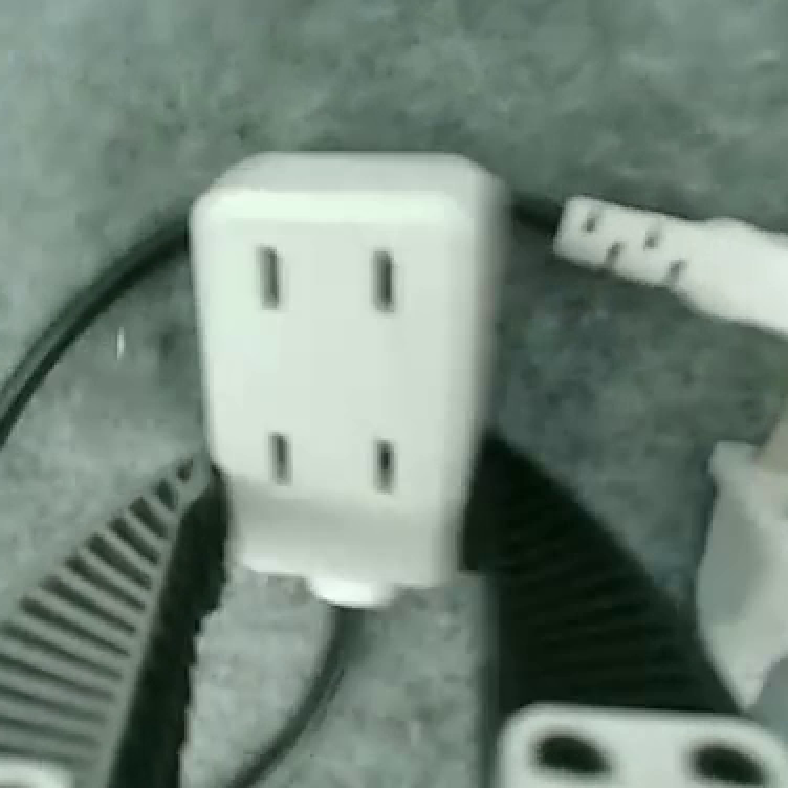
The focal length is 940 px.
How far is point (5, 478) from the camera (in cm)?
13.0
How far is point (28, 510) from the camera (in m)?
0.130
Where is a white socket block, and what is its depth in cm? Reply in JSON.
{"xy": [346, 267], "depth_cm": 9.8}
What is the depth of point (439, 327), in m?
0.098
